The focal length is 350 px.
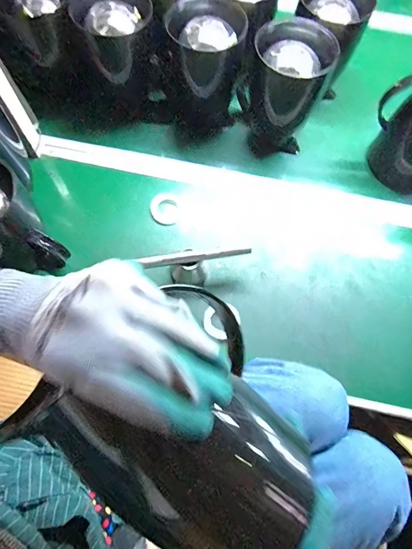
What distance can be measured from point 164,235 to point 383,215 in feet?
1.401

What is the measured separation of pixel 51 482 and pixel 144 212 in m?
0.428

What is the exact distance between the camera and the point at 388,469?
38.2 cm

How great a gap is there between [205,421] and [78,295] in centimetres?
9.9

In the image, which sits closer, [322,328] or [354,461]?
[354,461]

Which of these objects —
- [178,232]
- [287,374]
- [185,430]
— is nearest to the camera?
[185,430]

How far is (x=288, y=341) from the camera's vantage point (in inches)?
22.23

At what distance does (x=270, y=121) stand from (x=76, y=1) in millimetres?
380

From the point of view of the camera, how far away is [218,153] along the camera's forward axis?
74.8 centimetres

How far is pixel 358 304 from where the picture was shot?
1.949 ft

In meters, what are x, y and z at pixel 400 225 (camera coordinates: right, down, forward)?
(0.373, -0.094, 0.671)

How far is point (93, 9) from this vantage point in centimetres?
57.9

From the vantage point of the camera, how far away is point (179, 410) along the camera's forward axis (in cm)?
19.0

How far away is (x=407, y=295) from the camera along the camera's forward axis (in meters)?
0.603

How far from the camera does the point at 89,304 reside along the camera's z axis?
7.10 inches

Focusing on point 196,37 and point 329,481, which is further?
point 196,37

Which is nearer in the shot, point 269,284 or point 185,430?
point 185,430

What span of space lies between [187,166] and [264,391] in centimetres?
45.8

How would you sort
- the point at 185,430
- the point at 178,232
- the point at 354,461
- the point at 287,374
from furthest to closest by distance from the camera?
the point at 178,232 > the point at 287,374 > the point at 354,461 > the point at 185,430

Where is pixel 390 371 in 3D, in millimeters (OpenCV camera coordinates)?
(296, 156, 561)

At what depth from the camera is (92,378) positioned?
176mm

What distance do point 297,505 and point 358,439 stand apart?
0.657 feet

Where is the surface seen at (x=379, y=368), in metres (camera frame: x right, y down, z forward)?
(0.278, 0.151, 0.561)
